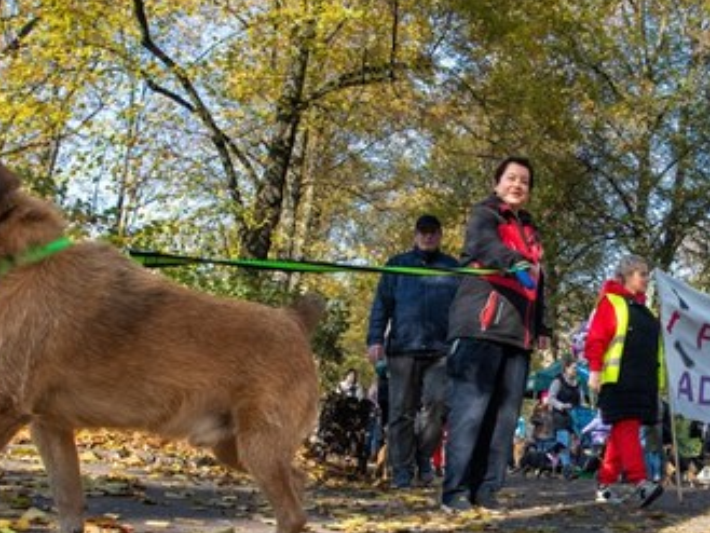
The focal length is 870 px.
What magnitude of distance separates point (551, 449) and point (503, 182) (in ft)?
46.2

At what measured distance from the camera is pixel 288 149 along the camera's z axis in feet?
48.0

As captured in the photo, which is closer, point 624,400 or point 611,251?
point 624,400

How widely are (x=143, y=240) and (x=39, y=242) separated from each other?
7.79 metres

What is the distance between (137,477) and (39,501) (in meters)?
2.24

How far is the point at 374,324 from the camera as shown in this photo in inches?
362

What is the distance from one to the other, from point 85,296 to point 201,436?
0.67 m

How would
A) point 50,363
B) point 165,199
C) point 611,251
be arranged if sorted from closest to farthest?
1. point 50,363
2. point 165,199
3. point 611,251

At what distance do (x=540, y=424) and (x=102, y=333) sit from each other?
19.6m

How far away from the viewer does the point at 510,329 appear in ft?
19.8

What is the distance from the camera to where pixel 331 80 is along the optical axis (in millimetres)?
15535

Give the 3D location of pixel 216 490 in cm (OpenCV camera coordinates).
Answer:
(-113, 184, 714)

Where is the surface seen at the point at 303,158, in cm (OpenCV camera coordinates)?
(-108, -228, 1880)

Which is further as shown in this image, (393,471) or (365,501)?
(393,471)

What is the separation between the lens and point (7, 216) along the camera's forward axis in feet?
10.2

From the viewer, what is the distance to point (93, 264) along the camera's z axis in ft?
10.8

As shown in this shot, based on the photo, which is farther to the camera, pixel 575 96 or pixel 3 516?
pixel 575 96

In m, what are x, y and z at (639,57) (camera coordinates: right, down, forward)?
(8.81, -6.46, 26.85)

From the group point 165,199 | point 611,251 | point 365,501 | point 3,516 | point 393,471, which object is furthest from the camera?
point 611,251

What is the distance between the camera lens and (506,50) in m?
16.7

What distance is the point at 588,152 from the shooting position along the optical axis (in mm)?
25921

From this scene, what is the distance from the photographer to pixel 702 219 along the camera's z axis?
25.5 m

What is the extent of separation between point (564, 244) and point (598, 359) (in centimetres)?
1857
